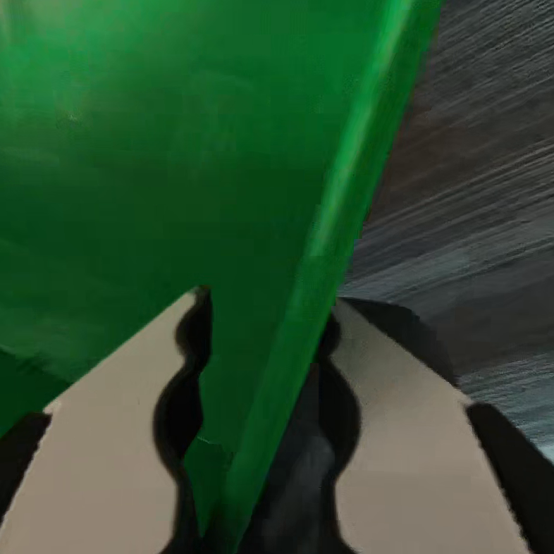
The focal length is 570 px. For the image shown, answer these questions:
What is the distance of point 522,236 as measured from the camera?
0.971 meters

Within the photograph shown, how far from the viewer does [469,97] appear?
0.960 meters

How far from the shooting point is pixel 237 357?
7.04 inches

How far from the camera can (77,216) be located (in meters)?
0.186

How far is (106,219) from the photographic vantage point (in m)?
0.183
